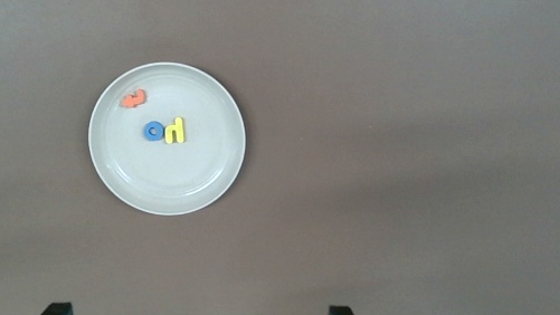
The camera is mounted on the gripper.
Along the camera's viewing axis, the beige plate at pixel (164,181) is fifty-eight centimetres out.
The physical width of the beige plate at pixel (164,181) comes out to twenty centimetres.
